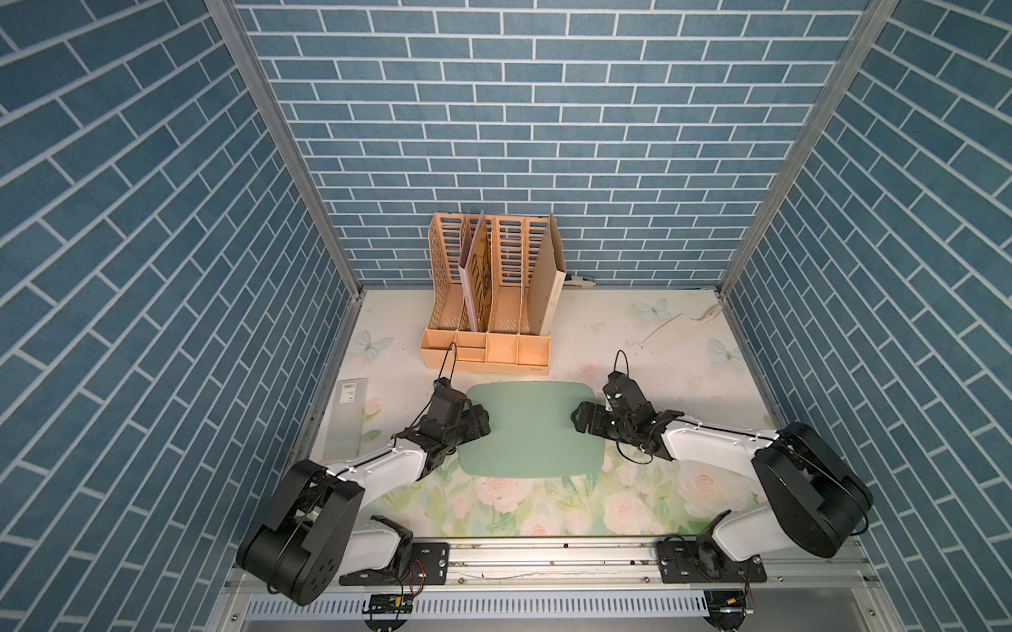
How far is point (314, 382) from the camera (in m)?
1.05
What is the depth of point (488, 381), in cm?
101.3
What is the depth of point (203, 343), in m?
0.68
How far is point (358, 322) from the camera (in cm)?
115.7
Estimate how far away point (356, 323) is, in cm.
115.7
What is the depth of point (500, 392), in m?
1.01
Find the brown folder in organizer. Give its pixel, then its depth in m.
(477, 293), 0.959 m
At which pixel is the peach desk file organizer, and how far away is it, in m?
(492, 296), 1.062 m
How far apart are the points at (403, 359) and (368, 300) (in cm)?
27.4
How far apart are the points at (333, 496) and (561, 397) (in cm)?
63.9
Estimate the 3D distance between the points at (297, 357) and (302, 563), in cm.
66.3
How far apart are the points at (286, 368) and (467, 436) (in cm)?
46.5
